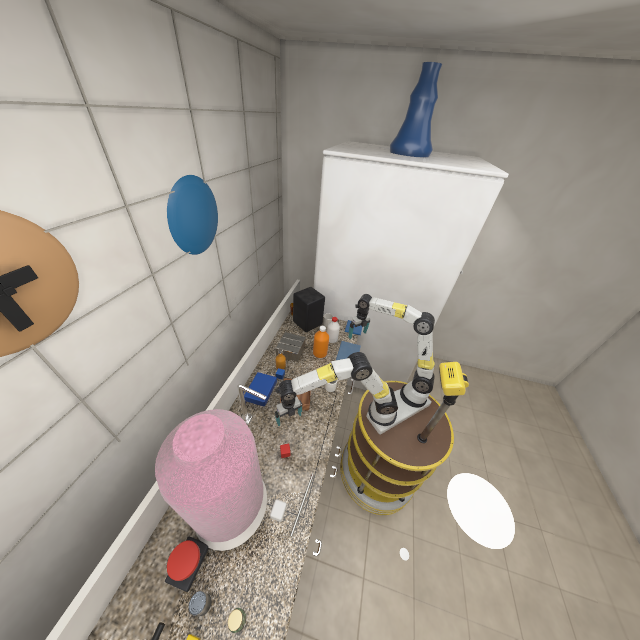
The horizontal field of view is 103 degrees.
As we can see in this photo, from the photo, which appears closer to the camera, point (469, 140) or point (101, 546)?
point (101, 546)

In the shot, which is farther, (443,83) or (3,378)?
(443,83)

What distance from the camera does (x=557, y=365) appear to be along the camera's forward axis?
2.858 metres

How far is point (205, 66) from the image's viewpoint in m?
1.280

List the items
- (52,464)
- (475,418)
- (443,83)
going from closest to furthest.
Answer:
(52,464), (443,83), (475,418)

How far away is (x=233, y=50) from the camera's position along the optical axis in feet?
4.726

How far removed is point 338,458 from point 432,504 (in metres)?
0.799

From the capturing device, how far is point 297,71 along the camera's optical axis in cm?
194.5

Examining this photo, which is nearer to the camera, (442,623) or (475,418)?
(442,623)

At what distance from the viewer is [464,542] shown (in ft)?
6.049

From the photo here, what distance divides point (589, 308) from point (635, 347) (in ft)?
1.516

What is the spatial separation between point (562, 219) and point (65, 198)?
308.9 centimetres

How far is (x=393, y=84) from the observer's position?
184.6 centimetres

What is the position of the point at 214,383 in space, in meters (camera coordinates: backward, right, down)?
(-2.099, -0.872, 0.525)

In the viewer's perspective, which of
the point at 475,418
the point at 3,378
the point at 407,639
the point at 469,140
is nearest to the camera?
the point at 3,378

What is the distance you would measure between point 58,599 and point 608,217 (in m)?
4.106

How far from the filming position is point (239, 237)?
1.954 metres

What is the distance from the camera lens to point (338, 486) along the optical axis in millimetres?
2056

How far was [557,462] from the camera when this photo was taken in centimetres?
234.4

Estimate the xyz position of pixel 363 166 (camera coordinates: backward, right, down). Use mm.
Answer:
(-1516, 260, -916)

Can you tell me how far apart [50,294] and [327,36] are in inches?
85.75

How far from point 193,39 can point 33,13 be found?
703mm

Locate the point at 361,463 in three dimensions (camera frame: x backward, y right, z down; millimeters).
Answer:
(-1786, 292, 1009)
